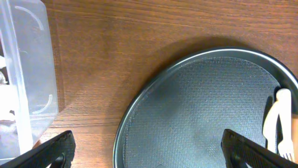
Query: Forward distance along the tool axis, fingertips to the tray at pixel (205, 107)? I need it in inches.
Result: approximately 5.9 inches
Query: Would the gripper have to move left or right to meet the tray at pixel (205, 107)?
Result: right
